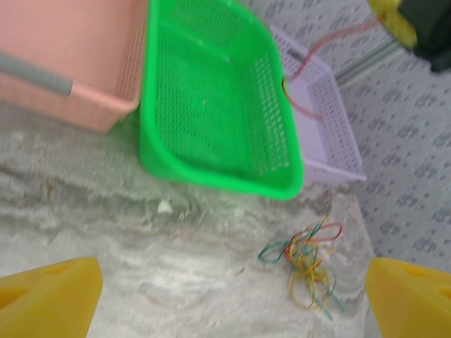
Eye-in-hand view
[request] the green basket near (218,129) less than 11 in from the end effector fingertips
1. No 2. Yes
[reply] 1
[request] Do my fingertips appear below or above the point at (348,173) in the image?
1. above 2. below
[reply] 2
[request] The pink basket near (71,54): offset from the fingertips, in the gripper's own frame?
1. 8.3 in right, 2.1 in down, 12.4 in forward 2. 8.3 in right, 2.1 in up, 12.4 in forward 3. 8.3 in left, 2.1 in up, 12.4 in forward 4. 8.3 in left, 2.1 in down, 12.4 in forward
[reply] 3
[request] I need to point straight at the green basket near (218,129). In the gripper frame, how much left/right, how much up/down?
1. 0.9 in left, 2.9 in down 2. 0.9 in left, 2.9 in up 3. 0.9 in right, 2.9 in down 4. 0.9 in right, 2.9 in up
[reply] 1
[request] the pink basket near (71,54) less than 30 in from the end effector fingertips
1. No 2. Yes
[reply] 2
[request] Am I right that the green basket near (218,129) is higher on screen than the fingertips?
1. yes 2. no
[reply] 1
